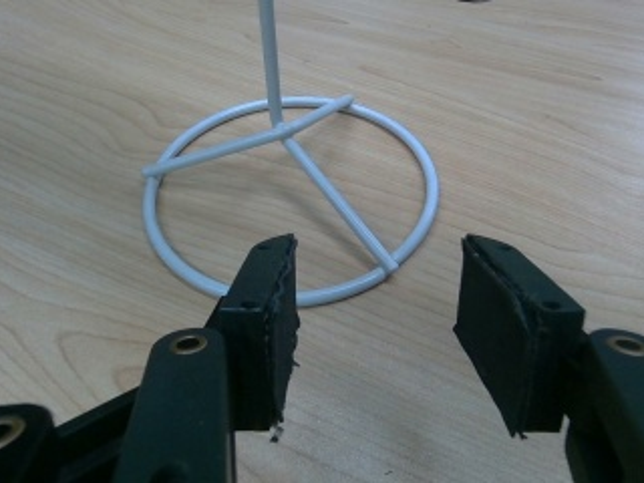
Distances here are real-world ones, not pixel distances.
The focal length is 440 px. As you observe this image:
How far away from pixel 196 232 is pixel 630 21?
34.9 centimetres

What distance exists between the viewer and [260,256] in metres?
0.093

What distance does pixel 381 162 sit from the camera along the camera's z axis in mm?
219

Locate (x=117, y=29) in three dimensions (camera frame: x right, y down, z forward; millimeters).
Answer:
(-146, -152, 318)

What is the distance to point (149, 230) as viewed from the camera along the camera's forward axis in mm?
189

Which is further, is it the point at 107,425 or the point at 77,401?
the point at 77,401

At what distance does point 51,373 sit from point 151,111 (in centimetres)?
15.4

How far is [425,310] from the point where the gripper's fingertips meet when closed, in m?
0.061

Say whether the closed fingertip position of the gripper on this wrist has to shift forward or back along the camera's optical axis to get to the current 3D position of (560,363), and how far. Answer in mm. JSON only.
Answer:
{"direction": "back", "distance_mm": 41}

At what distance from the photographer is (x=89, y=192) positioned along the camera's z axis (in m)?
0.211

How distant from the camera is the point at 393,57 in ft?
0.938

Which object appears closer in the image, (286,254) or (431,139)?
(286,254)

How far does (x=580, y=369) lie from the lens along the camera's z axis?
6.8 centimetres

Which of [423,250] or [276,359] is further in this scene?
[423,250]

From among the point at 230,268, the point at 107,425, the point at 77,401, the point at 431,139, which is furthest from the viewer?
the point at 431,139

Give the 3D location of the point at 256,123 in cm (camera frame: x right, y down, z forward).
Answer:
(-3.6, -6.5, 24.2)

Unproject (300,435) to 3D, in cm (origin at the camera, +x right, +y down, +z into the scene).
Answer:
(-0.6, 6.1, 13.7)

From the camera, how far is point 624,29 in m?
0.306

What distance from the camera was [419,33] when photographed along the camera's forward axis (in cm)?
30.7

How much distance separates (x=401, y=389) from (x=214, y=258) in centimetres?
9.1

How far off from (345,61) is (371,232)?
0.155 m

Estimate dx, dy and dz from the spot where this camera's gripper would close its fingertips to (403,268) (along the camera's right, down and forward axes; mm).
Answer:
(19, 5, 65)

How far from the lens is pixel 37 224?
0.198m

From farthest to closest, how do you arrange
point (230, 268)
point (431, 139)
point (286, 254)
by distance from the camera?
1. point (431, 139)
2. point (230, 268)
3. point (286, 254)

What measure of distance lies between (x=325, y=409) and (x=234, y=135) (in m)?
0.152

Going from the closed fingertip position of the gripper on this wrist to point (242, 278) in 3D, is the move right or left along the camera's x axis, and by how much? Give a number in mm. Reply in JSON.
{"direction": "left", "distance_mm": 29}

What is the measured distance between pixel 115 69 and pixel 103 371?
0.208 metres
